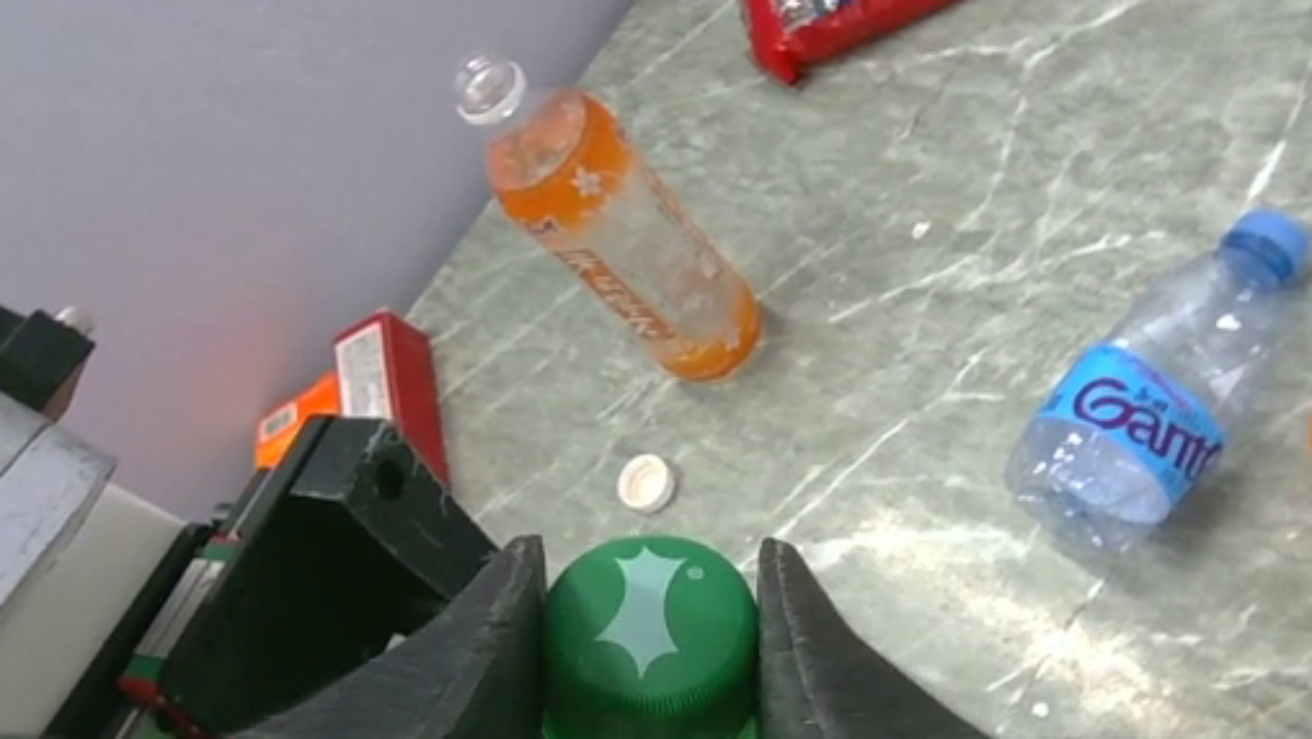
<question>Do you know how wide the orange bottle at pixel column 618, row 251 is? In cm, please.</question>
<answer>6 centimeters.</answer>
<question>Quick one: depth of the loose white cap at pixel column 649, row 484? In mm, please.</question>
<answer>563 millimeters.</answer>
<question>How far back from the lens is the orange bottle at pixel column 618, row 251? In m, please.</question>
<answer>0.47 meters.</answer>
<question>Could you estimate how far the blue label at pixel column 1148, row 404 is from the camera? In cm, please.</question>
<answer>38 centimeters.</answer>
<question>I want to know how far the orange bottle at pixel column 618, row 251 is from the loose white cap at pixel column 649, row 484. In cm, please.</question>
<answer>15 centimeters.</answer>
